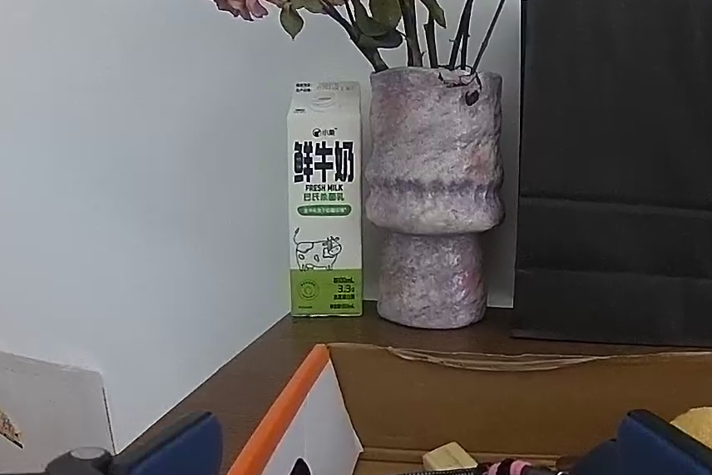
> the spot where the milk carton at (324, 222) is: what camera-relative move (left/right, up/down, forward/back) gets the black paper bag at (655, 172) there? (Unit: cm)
Left by 30.1 cm / down by 4.1 cm / forward by 7.6 cm
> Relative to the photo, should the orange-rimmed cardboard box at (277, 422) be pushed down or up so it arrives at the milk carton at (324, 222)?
Up
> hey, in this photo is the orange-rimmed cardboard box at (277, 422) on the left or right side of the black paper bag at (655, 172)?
Left
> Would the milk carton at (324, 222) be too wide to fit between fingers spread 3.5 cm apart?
Yes
